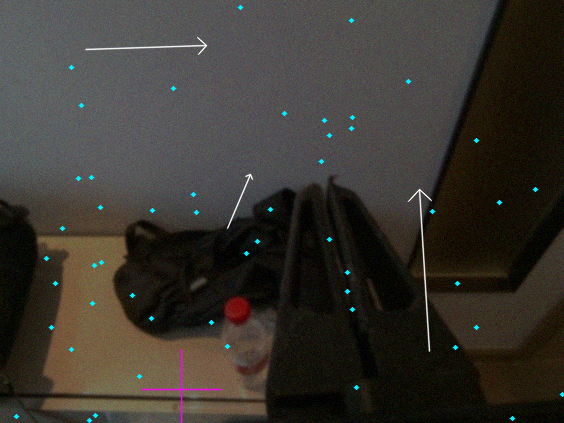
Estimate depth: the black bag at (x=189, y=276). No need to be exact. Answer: The camera is 674mm from the black bag at (x=189, y=276).
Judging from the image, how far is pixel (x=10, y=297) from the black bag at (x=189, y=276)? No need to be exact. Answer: They're about 290mm apart.
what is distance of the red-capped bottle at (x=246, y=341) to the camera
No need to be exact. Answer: Depth: 506mm.
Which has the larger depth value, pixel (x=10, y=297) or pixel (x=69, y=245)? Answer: Looks like pixel (x=69, y=245).
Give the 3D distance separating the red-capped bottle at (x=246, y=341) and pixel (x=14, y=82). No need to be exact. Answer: approx 540mm
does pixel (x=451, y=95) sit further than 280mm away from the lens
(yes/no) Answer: Yes
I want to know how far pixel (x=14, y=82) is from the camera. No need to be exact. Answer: Depth: 589mm.
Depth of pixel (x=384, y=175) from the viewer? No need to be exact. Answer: Maybe 712mm.
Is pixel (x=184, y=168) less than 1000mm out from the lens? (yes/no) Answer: Yes
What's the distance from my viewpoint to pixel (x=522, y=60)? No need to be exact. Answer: The depth is 552mm.
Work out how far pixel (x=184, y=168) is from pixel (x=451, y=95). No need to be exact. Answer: Roughly 473mm in a straight line.
